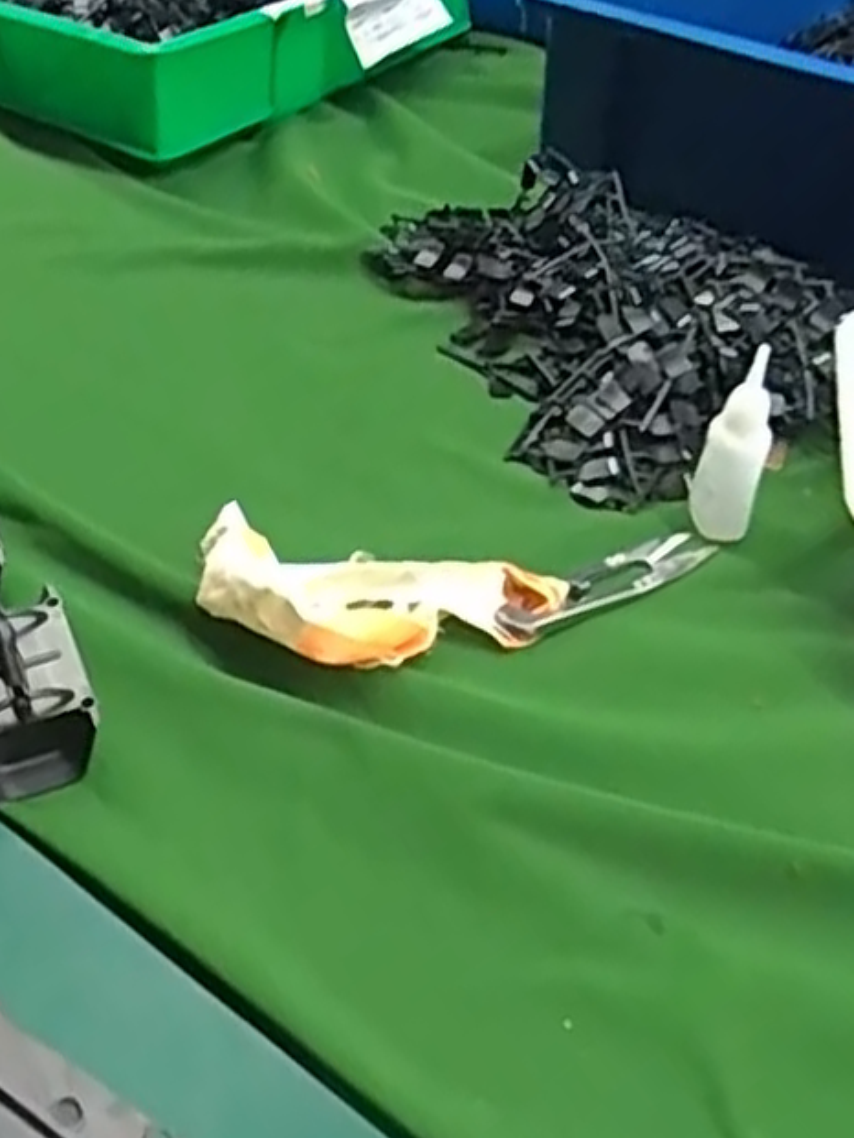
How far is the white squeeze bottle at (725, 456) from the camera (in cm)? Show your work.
Opposite edges: (764, 343), (706, 541)
Actual size ≈ 8.4 cm
Size in pixels = √((764 - 706)² + (541 - 343)²) = 206 px
Focal length ≈ 1220 px
Distance from the camera = focal length × actual size / size in pixels = 1220 × 8.4 / 206 = 49.7 cm
